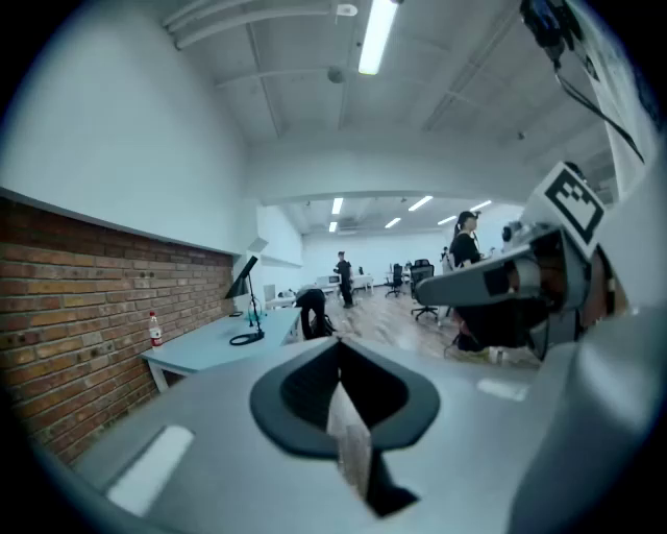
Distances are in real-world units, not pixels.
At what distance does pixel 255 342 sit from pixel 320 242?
16.322 feet

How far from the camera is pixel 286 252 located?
3.812 meters

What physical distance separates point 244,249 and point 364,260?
4.490 m

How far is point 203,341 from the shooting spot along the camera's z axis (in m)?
0.766

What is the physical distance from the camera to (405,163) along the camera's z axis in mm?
1992

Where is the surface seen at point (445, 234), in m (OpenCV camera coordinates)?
(4.447, -1.173, 5.479)

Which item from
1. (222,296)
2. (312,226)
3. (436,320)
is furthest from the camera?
(312,226)

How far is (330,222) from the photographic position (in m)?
5.554

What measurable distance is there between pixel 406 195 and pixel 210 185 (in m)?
2.460

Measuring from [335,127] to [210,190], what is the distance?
6.566 feet

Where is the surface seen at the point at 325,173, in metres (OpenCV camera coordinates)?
(-0.116, -1.205, 1.939)

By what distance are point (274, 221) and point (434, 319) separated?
3.655m

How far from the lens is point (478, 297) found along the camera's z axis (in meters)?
0.088

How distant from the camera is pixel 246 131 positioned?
1.644 m

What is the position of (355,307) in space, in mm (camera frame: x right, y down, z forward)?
(606, 1230, 4299)

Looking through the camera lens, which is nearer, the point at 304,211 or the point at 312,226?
the point at 304,211

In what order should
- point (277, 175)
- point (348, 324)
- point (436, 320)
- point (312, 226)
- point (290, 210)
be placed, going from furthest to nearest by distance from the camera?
point (312, 226), point (290, 210), point (348, 324), point (436, 320), point (277, 175)

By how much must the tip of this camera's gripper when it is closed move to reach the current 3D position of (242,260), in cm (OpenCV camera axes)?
(-110.7, -9.2, 161.3)

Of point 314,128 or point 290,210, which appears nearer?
point 314,128

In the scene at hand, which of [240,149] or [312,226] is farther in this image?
[312,226]

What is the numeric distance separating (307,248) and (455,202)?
5329 millimetres

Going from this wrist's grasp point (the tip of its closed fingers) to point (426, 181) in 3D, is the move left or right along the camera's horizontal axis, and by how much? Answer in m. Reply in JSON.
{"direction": "right", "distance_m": 1.372}

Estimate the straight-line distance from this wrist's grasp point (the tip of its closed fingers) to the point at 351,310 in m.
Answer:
4.119

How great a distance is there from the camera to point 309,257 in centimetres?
558.7

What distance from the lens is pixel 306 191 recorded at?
1.918 metres

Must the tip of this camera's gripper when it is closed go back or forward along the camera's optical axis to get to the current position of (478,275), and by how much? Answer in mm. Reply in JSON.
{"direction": "back", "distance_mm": 22}

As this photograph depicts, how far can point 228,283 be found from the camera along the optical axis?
158.6 cm
